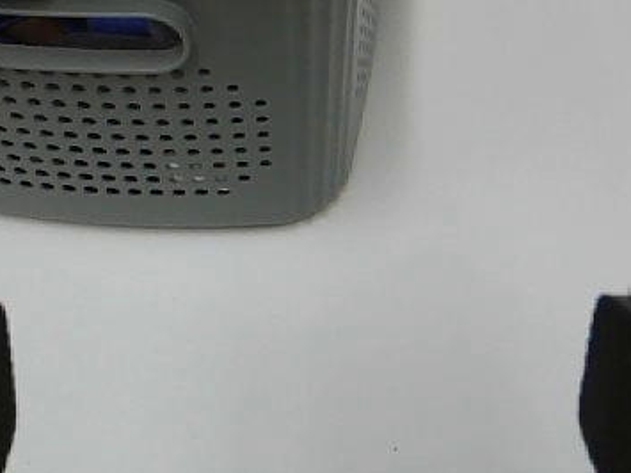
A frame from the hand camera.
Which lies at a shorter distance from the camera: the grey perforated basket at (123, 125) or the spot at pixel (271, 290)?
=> grey perforated basket at (123, 125)
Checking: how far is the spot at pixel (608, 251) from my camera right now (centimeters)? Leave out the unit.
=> 43.1
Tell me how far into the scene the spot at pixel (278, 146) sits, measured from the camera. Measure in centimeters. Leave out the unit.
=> 38.1
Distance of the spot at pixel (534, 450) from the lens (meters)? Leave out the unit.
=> 0.378
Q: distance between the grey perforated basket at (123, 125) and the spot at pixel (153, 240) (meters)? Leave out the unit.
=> 0.088
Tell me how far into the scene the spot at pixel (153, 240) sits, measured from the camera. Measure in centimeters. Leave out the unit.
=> 43.8
